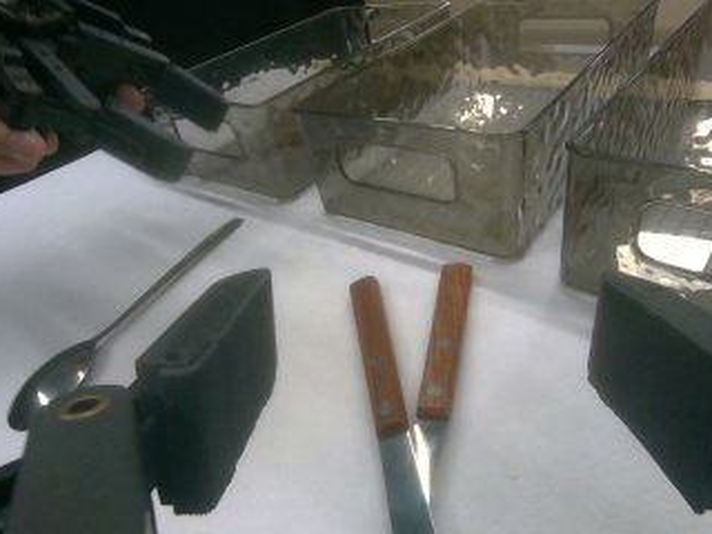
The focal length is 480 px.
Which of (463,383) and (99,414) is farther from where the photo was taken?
(463,383)

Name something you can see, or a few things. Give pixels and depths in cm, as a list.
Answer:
- fork (443, 339): 21.8 cm
- knife (379, 350): 22.0 cm

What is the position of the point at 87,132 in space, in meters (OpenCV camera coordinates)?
(-0.122, -0.062, 0.229)

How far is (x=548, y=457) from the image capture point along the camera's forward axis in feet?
0.584

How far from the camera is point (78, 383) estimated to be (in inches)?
10.33

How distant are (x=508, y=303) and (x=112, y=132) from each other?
0.209 m

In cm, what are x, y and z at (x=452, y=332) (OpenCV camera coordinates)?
(4.5, 3.0, 22.1)

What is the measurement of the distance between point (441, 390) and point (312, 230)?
0.172m

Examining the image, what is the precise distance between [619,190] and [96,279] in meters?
0.327

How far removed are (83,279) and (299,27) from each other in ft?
1.111

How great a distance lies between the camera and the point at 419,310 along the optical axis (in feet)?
0.833

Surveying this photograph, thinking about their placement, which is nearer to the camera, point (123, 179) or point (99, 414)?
point (99, 414)

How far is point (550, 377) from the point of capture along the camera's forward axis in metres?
0.205

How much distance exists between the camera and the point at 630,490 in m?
0.162

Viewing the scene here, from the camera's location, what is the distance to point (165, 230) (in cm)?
37.8

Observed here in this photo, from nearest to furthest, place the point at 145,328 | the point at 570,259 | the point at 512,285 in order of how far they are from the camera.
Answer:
1. the point at 570,259
2. the point at 512,285
3. the point at 145,328

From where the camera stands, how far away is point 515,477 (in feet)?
0.575

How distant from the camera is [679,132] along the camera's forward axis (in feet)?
1.105
